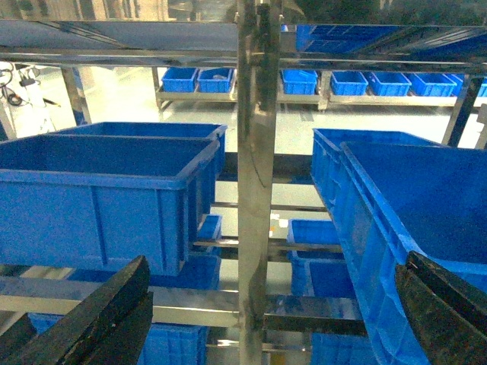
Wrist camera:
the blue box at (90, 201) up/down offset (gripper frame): Down 17.1 centimeters
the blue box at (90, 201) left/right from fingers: Left 24.0 centimeters
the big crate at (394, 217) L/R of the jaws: Right
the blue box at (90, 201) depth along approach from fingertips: 30.4 centimeters
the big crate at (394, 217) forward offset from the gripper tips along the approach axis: 22.9 centimeters
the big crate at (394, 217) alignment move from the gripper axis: Right 16.7 centimeters, down 14.7 centimeters
